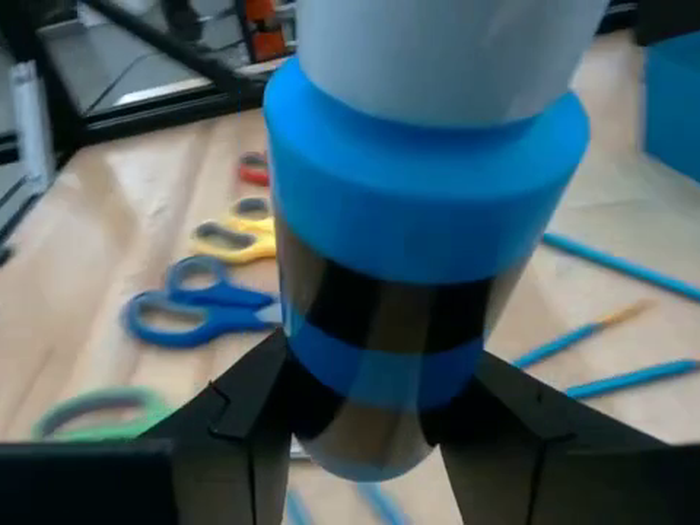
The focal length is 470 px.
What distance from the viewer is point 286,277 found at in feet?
0.21

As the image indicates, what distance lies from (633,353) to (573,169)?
0.22m

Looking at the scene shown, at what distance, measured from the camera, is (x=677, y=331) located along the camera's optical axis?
238 millimetres

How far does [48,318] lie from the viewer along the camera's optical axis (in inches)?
12.52

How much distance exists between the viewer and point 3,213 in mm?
461

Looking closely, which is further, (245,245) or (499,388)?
(245,245)

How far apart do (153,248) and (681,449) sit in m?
0.37

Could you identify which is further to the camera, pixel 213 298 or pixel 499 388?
pixel 213 298

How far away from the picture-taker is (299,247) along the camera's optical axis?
0.06m

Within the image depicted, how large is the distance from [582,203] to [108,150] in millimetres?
505

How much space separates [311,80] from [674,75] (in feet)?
1.11

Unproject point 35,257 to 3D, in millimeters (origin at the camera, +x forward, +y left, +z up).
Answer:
(384, 270, 4)

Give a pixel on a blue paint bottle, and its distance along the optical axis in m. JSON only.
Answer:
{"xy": [425, 218], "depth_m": 0.047}

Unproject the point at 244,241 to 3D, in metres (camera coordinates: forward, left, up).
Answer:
(0.345, 0.078, 0.016)

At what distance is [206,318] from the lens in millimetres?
280

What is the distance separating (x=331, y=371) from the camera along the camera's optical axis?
0.226ft

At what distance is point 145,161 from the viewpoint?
50.5 centimetres

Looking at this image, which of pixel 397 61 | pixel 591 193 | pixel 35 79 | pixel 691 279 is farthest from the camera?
pixel 35 79
